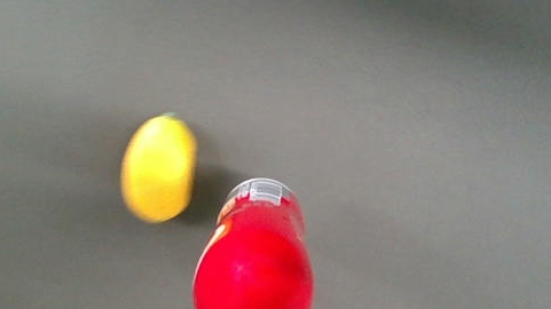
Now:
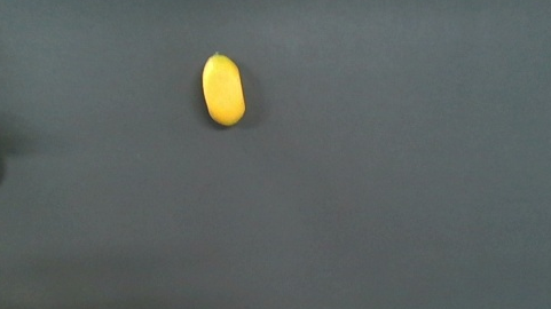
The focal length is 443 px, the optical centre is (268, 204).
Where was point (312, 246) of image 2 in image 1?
out of view
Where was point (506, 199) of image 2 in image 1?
out of view
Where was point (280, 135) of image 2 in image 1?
hidden
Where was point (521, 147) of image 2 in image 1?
out of view
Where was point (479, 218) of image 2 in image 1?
out of view
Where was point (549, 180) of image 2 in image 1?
out of view
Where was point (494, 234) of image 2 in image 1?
out of view
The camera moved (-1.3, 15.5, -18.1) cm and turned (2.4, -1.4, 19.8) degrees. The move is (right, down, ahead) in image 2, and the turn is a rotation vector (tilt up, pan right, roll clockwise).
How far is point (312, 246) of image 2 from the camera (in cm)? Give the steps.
Match in image 1: out of view, so can't triangulate
Depth by eye ≈ 60.8 cm
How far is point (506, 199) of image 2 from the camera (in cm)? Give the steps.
Match in image 1: out of view, so can't triangulate
Depth by eye ≈ 61.8 cm
